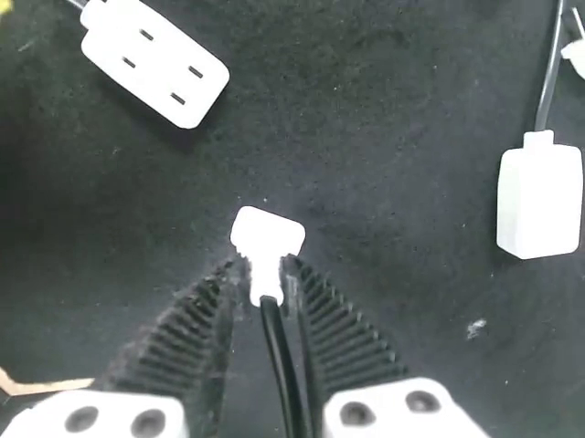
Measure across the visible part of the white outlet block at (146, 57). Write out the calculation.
True span ~ 3.1 cm
Endpoints: (124, 88), (172, 24)
Apparent span = sqrt((172 - 124)**2 + (88 - 24)**2) = 80 px
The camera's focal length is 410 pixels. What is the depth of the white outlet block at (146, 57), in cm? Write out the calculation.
Depth = focal length * true span / apparent span = 410 * 3.1 / 80 = 15.9 cm
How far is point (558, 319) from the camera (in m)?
0.222
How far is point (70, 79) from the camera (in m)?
0.170
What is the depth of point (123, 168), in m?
0.181
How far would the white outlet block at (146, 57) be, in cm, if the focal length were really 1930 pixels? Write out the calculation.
Depth = focal length * true span / apparent span = 1930 * 3.1 / 80 = 74.8 cm
